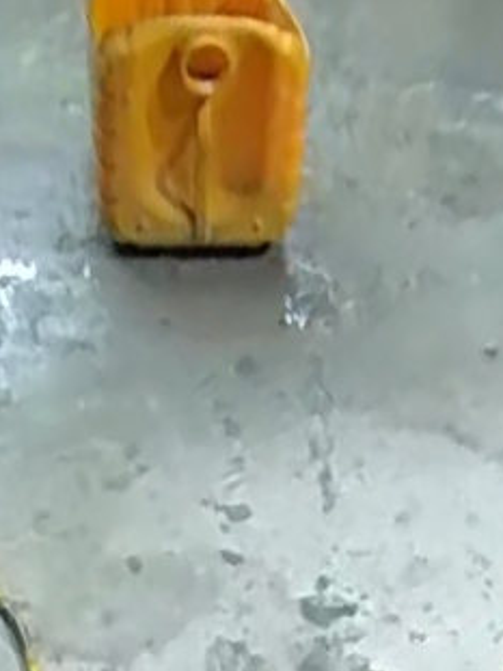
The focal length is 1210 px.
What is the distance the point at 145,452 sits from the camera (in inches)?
41.88

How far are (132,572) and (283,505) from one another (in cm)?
15.1

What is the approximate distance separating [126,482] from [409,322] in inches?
15.75

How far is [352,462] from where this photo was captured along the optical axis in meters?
1.073

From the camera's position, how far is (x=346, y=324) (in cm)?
127.2

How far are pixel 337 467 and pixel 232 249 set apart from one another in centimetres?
37.6

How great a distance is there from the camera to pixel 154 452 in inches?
41.82

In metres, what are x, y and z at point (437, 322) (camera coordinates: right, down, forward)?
(0.195, -0.012, 1.285)

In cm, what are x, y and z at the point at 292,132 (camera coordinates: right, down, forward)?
(4.2, -20.6, 128.1)

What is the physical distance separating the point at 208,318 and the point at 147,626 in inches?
18.88

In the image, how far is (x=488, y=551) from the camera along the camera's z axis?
97.8 centimetres

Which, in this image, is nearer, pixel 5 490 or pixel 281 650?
pixel 281 650

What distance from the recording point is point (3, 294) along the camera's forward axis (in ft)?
4.010

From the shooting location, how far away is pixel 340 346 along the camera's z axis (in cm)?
123.3

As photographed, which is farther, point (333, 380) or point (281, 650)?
point (333, 380)

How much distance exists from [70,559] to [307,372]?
0.354 meters

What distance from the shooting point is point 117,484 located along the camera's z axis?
1018mm

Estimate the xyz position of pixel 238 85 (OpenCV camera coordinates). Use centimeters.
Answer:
(-1.3, -25.4, 128.1)

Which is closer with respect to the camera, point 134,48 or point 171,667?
point 171,667

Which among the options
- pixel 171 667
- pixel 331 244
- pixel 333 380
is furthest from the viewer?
pixel 331 244

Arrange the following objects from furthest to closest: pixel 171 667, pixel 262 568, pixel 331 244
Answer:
pixel 331 244, pixel 262 568, pixel 171 667

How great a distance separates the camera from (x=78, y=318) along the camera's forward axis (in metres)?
1.253

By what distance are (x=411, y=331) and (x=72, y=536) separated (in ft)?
1.541
